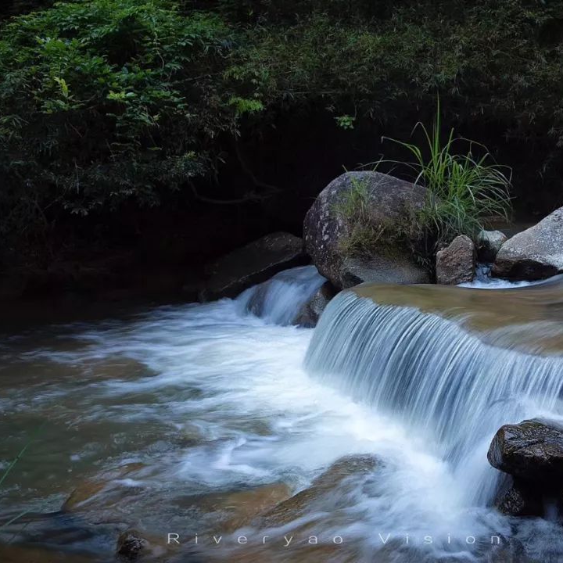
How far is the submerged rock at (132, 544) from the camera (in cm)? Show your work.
Edge pixels: (116, 546), (148, 546)
Real size ≈ 14.1 cm
Size in pixels = 148 - 116 = 32 px
Focal length ≈ 740 px
Depth = focal length * real size / size in pixels = 740 * 14.1 / 32 = 326.1 cm
